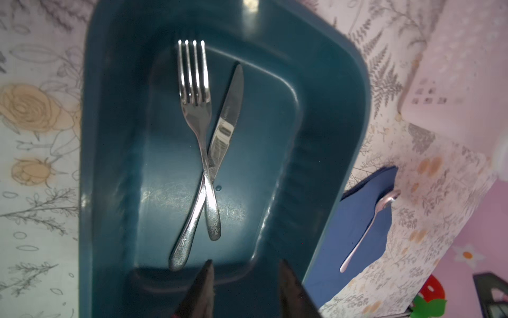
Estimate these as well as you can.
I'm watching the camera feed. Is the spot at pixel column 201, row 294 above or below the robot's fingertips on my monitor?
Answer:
below
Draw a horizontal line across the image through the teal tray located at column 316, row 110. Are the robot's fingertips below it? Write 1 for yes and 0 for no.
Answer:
1
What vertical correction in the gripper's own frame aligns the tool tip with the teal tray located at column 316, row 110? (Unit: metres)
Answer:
0.06 up
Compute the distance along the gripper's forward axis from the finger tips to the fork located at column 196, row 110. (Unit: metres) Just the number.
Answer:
0.08
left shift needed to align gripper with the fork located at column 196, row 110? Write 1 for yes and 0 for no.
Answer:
1
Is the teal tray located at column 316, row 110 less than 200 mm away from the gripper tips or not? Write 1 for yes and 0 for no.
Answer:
1
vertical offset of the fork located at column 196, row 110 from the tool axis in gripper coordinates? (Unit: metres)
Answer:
0.06 up
